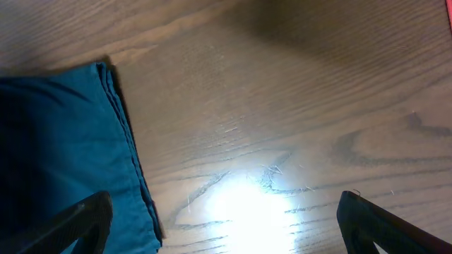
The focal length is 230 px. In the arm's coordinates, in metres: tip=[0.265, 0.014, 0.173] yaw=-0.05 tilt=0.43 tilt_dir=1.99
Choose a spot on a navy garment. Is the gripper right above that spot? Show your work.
Navy garment: pixel (69, 157)
Going straight down, the gripper lands at: (256, 147)
Error right in the picture ≈ -0.270 m
Error up in the picture ≈ -0.024 m
Picture right, in the arm's axes = (cos(yaw), sin(yaw)) = (cos(-0.05), sin(-0.05)) = (0.999, -0.050)
Picture up, in the arm's axes = (-sin(yaw), cos(yaw)) = (0.050, 0.999)
Move = error right × picture right + error up × picture up = -0.270 × (0.999, -0.050) + (-0.024) × (0.050, 0.999) = (-0.271, -0.010) m
Target = tip + move = (0.265, 0.014) + (-0.271, -0.010) = (-0.006, 0.004) m
Length of the move = √((-0.271)² + (-0.010)²) = 0.271 m
Lined up (within 0.02 m)? 0.271 ≥ 0.02, so no
